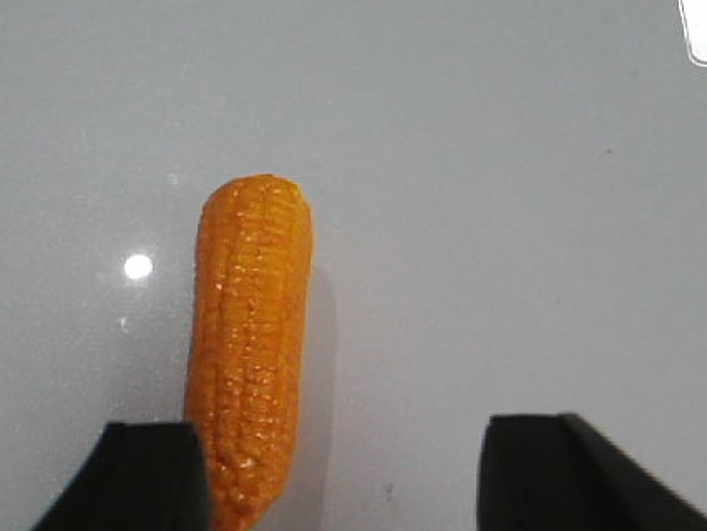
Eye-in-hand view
Prompt: The spot at pixel (224, 321) — depth in millimetres?
Response: 280mm

Prompt: In the actual world, the spot at pixel (19, 402) is how far from the spot at pixel (48, 199) in millimetres?
Response: 93mm

Prompt: From where this photo was taken, how far away is the spot at pixel (505, 68) in millimetres?
Response: 404mm

Prompt: What's the as-the-crow-flies distance from the spot at pixel (224, 321) to the spot at pixel (166, 277) in millimetres?
Response: 66mm

Prompt: What is the distance between the spot at pixel (505, 68) and the spot at pixel (424, 146), measured point to point in millimetres?
Response: 65mm

